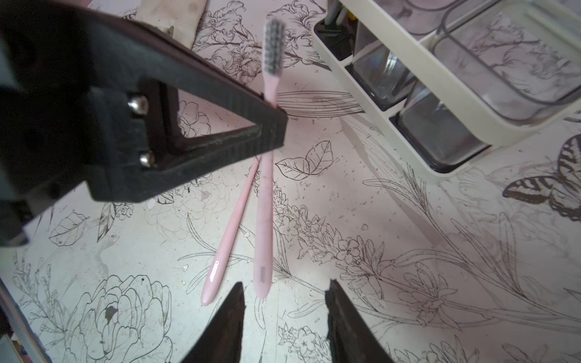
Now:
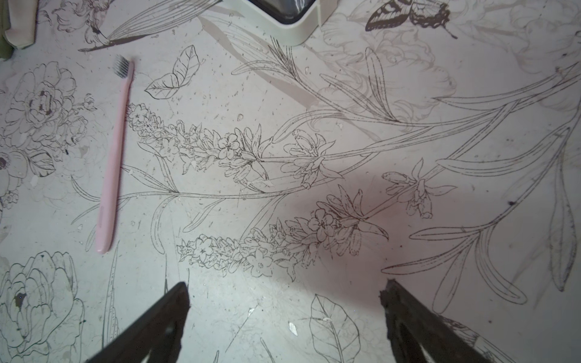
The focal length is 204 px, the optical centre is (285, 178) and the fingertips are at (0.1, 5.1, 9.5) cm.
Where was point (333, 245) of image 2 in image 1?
out of view
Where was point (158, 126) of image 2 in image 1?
[281, 203]
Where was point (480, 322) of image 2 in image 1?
out of view
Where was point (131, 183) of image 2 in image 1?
[244, 245]
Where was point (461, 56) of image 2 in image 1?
out of view
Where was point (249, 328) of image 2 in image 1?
out of view
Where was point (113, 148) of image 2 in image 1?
[238, 207]
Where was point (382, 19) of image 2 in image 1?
[521, 191]
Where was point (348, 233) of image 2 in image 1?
out of view
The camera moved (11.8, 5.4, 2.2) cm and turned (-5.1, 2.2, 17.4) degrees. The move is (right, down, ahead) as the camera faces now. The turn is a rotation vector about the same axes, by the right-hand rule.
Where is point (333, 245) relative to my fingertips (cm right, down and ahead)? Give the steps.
Same point in image 1: out of view, so can't triangulate
Depth by eye ≈ 15.2 cm
Right of the camera ≈ 3.6 cm
Down from the camera ≈ 4.7 cm
From the fingertips = (right, down, depth) - fingertips = (3.6, 4.7, 15.2) - (0.1, 5.1, 9.5) = (3.5, -0.4, 5.7) cm
If I closed now, would that point be between the fingertips? no
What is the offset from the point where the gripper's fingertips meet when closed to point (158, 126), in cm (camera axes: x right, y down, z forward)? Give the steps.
Same point in image 1: (281, 203)
Lens distortion: small
Without the rotation = (281, 203) rotated by (5.1, -2.2, -17.4) degrees = (278, 186)
Shift in x = 278 - 158 = 120 px
Pixels from centre = 278 - 285 = -7 px
Depth = (focal length * move right - pixels from centre * move ahead) / shift = (204 * 11.8 - (-7) * 2.2) / 120 = (2407.2 - (-15.4)) / 120 = 2422.6 / 120 = 20.2 cm
Right of the camera ≈ -12.6 cm
Down from the camera ≈ -4.7 cm
From the fingertips = (right, down, depth) - fingertips = (-12.6, -4.7, 20.2) - (0.1, 5.1, 9.5) = (-12.7, -9.8, 10.7) cm
If I closed now, would that point be between the fingertips? no
